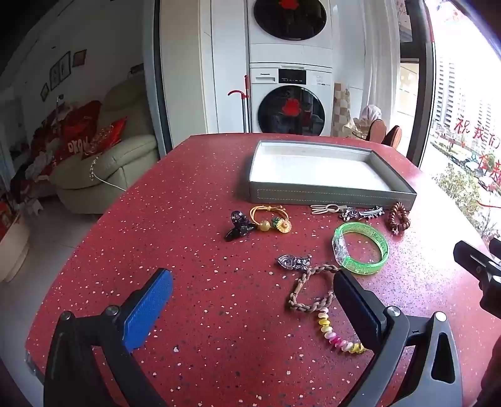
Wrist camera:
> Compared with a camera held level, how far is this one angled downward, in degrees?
35 degrees.
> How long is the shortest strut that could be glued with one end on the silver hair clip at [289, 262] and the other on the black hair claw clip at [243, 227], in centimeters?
5.3 centimeters.
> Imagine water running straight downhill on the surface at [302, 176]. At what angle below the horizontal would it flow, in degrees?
2 degrees.
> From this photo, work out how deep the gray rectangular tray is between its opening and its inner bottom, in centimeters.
3.1 centimeters.
